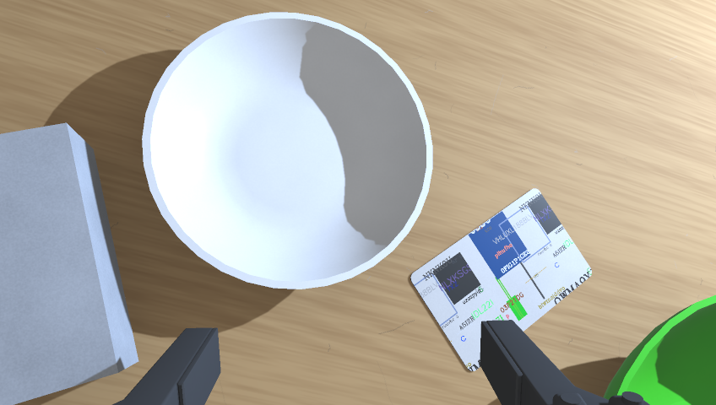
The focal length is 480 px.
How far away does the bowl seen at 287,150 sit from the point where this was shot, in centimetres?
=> Close to 22.1 cm.
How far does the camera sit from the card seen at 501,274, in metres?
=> 0.236 m.
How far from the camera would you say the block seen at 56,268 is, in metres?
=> I'd estimate 0.165 m.
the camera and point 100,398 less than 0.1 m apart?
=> nope
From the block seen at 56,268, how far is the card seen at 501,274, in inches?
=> Roughly 7.5 in in a straight line.
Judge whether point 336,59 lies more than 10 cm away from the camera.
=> yep
